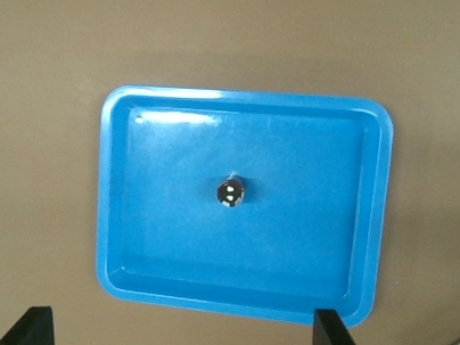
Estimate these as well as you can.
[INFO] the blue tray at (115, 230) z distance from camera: 558 millimeters.
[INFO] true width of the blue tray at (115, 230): 334 millimeters.
